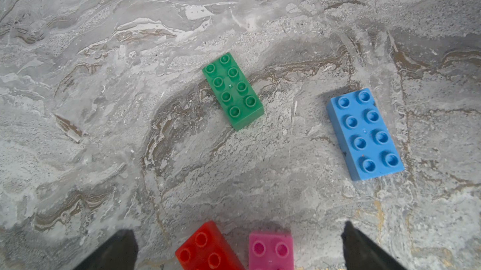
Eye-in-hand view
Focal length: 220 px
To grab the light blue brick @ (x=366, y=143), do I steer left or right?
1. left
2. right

2.

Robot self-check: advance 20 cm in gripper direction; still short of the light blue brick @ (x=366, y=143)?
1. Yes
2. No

2.

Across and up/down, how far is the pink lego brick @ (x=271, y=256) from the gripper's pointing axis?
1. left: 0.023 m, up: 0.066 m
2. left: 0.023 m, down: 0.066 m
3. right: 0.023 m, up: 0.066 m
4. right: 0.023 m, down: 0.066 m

4.

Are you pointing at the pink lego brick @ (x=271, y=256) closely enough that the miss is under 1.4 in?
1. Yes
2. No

2.

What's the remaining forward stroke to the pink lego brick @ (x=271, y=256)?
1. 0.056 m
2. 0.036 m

2.

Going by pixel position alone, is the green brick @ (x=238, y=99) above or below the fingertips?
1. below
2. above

2.

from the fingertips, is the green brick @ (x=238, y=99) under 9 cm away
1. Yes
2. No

2.

